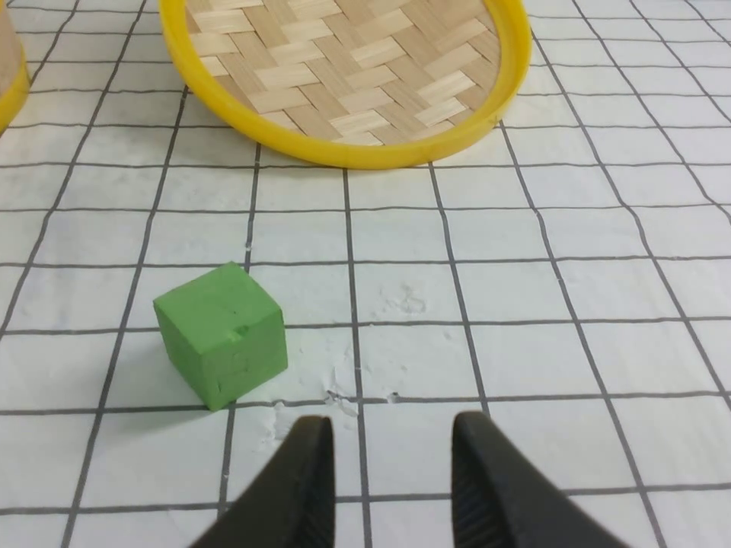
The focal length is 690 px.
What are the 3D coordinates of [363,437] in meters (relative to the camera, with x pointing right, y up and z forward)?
(-0.001, -0.060, 0.252)

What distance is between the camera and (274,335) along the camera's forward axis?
0.835 ft

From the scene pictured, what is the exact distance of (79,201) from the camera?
0.35 meters

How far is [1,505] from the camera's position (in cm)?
22.8

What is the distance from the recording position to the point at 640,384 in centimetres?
27.4

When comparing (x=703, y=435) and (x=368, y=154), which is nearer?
(x=703, y=435)

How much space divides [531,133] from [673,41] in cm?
18.4

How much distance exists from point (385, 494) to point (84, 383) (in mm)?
124

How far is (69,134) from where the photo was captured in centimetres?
39.7

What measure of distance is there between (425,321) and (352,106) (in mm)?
168

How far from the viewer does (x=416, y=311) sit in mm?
300

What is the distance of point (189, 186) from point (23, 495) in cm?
18.1

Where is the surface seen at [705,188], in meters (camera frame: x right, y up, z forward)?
(0.183, 0.046, 0.375)

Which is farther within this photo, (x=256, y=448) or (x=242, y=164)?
(x=242, y=164)

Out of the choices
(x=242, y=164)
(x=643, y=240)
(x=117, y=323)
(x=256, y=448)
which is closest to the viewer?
(x=256, y=448)

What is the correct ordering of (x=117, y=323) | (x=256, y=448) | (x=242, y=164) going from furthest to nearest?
(x=242, y=164) → (x=117, y=323) → (x=256, y=448)

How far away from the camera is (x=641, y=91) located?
0.45 meters

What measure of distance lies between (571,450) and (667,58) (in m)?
0.35

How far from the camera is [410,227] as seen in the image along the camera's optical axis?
1.128ft

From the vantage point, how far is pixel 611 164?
1.276 ft

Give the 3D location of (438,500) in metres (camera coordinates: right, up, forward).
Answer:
(0.025, -0.077, 0.234)

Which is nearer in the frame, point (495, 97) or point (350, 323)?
point (350, 323)

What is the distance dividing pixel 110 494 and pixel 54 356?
0.07m
